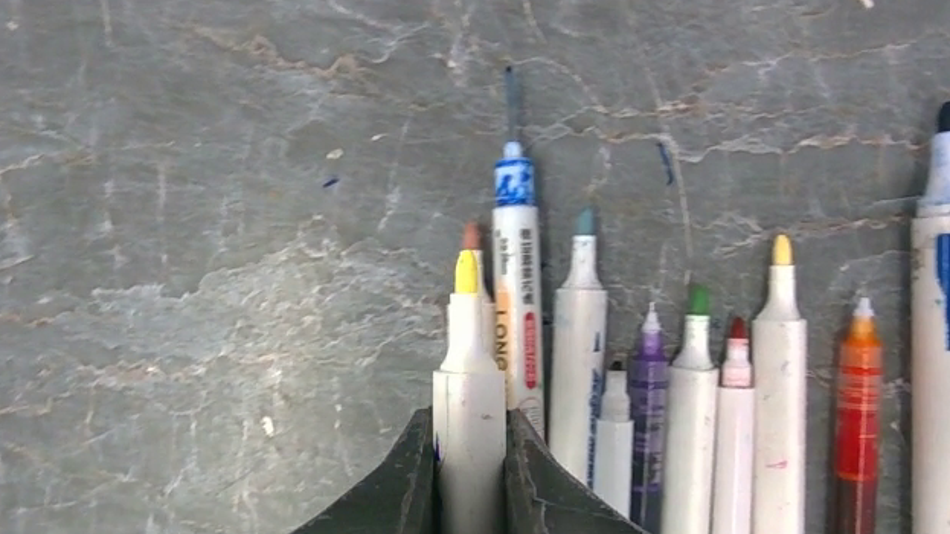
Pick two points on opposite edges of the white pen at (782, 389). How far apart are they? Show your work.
Real size ≈ 1.2 cm
Opposite edges: (754, 389), (805, 389)
Size in the image = 805 - 754 = 51 px
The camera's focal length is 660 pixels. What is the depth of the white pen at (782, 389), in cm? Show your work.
Depth = focal length * real size / size in the image = 660 * 1.2 / 51 = 15.5 cm
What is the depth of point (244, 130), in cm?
17.3
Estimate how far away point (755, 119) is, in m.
0.164
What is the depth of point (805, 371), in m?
0.167
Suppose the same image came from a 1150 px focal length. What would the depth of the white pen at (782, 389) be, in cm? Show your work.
Depth = focal length * real size / size in the image = 1150 * 1.2 / 51 = 27.1 cm
